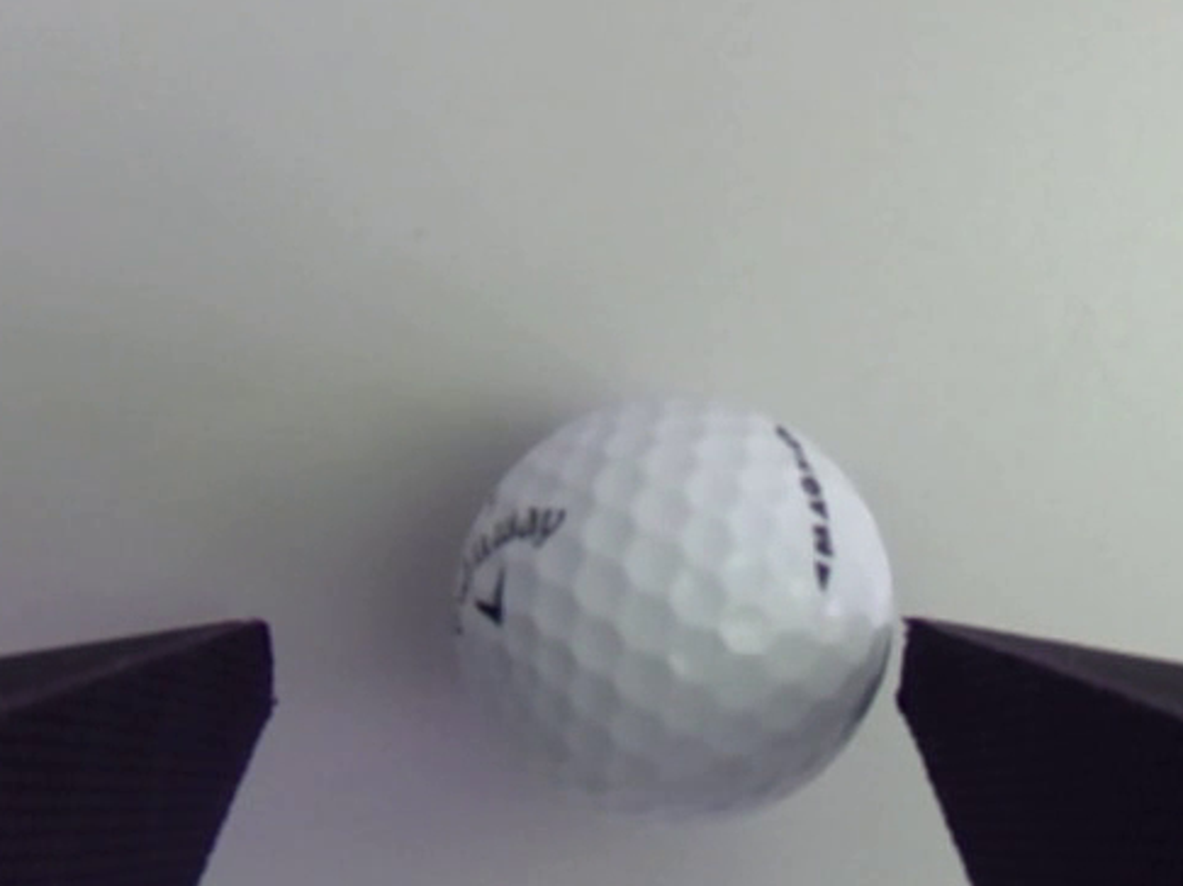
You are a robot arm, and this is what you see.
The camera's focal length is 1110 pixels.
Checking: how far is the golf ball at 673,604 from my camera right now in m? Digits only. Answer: 0.09
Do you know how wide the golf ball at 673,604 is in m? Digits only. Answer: 0.04
